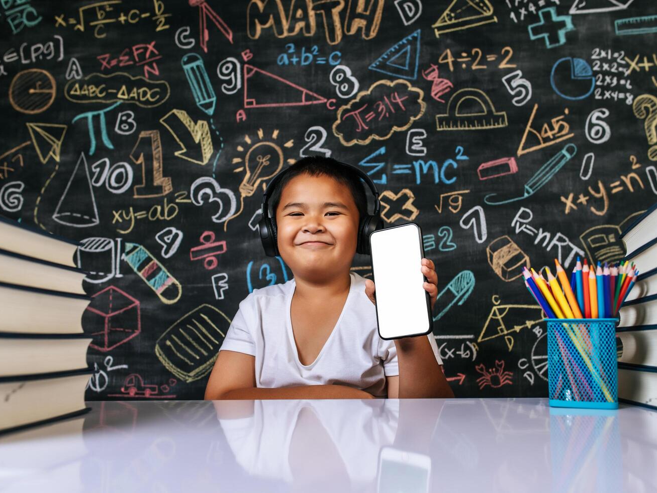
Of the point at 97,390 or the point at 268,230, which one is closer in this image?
the point at 268,230

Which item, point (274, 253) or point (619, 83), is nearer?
point (274, 253)

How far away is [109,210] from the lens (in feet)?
5.87

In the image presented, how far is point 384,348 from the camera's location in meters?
1.19

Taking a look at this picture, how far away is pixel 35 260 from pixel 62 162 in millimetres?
1479

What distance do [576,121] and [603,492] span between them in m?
1.62

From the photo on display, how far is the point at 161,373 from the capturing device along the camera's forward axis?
171 cm

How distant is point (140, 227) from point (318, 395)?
1.03m

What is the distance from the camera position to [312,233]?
1226 millimetres

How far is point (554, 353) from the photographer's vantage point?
0.69m

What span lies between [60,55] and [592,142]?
5.96ft

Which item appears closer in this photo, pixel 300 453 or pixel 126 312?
pixel 300 453

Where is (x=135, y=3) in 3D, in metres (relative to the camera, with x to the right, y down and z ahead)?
(-0.67, -0.85, 1.86)

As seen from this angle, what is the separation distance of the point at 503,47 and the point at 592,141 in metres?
0.42

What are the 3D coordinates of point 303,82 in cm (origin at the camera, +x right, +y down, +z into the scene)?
(-8, -55, 178)

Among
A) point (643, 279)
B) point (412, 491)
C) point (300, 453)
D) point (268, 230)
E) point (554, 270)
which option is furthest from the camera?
point (554, 270)

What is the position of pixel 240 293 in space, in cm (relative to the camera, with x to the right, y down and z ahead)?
(-28, 15, 172)

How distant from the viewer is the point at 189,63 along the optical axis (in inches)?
71.7

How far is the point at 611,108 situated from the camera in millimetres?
1667

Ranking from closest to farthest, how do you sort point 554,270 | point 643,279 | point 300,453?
point 300,453 → point 643,279 → point 554,270

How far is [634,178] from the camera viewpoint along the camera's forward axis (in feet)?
5.38

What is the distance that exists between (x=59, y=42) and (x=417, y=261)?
5.57 ft

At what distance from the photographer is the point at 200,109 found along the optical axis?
71.0 inches
